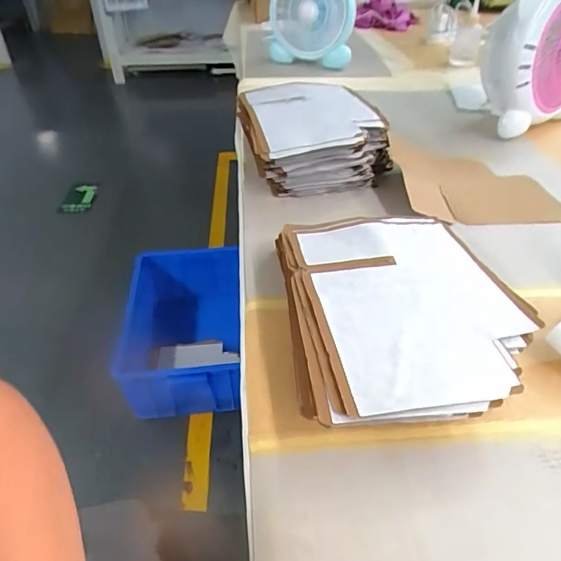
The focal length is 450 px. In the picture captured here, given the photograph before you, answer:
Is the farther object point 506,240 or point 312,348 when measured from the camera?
point 506,240

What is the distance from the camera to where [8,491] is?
0.735 ft

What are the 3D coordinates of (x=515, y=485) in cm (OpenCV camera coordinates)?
(17.6, 15.4, 33.6)

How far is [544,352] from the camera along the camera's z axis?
43.4 centimetres

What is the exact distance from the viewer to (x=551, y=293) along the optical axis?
502 millimetres

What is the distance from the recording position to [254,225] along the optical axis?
1.992 feet

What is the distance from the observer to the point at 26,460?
0.791ft

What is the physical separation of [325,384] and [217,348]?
39.29 inches

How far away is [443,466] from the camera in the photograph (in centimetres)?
34.4

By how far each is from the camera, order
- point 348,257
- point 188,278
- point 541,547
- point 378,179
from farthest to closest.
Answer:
point 188,278, point 378,179, point 348,257, point 541,547

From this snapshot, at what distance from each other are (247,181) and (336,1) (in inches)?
28.49

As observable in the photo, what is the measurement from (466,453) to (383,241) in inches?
8.93

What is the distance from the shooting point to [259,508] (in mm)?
315

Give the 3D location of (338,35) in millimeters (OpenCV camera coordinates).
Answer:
(134, -570, 1044)

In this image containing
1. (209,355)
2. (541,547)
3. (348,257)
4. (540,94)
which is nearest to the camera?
(541,547)

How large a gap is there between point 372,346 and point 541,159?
0.513m

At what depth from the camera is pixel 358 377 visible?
0.358 meters

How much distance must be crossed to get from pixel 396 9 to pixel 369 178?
1088 mm

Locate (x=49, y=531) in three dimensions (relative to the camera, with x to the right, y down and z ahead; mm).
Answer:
(-115, 125, 225)

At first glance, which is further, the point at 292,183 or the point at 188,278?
the point at 188,278

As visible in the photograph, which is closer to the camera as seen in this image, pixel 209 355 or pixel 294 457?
pixel 294 457

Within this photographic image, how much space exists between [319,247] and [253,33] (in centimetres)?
123.8

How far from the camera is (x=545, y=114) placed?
0.810 metres
